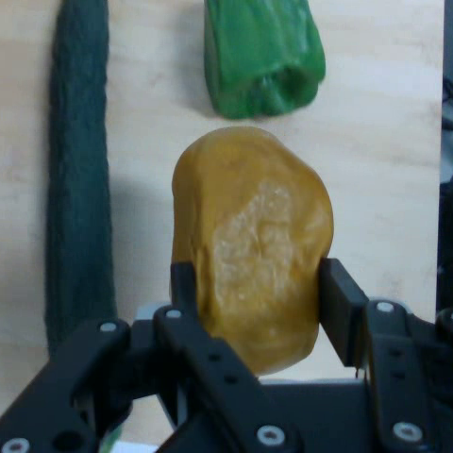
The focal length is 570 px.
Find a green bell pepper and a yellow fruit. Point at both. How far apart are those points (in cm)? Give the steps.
Green bell pepper: pixel (264, 56), depth ~ 32.7 cm
Yellow fruit: pixel (254, 214), depth ~ 18.5 cm
Difference across the image ~ 9.7 cm
Depth difference = 32.7 - 18.5 = 14.2 cm
Distance = sqrt(difference across the image**2 + depth difference**2) = sqrt(9.7**2 + 14.2**2) = 17.2 cm
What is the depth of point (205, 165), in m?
0.20
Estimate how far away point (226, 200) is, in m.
0.19
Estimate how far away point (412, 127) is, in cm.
37.5
